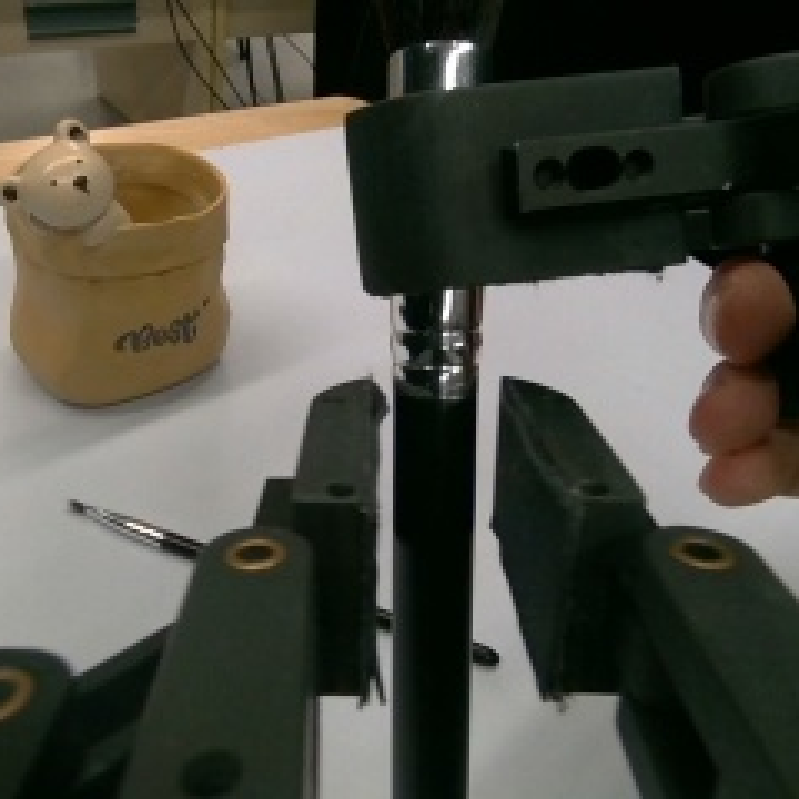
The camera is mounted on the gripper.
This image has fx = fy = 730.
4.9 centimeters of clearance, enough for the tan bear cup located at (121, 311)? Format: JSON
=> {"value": false}
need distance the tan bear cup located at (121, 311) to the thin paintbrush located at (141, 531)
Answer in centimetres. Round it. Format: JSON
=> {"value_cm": 8}
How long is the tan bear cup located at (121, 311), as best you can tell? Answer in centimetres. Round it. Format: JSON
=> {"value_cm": 10}
